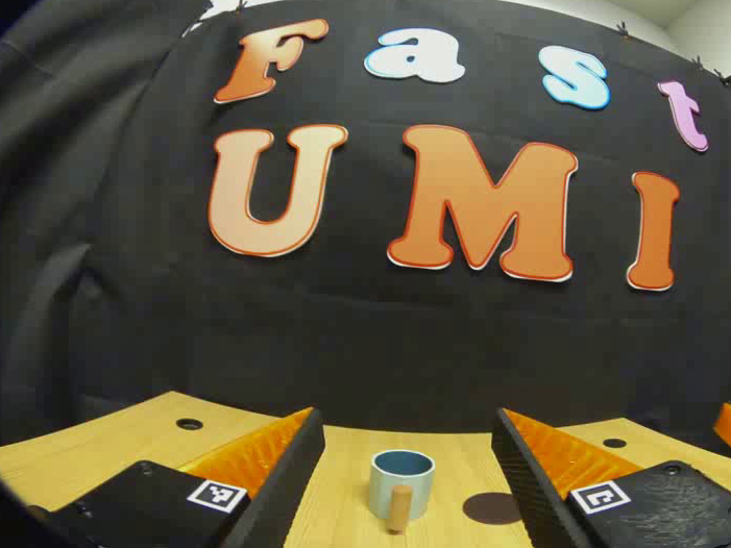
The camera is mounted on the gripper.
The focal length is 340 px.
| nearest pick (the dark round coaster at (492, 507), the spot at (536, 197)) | The dark round coaster at (492, 507) |
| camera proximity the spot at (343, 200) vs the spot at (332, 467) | The spot at (332, 467) |
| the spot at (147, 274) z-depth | 27 in |
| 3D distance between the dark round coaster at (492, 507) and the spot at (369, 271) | 20 in |
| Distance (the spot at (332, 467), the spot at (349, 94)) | 32 in |
